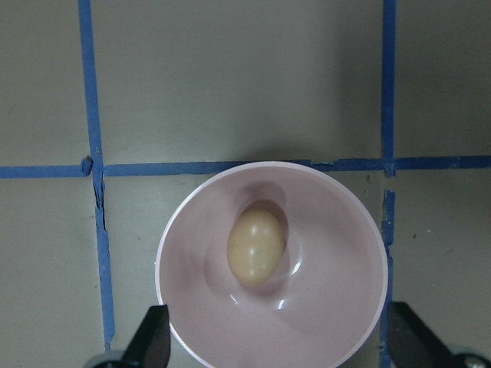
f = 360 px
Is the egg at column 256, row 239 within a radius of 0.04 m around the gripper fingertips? no
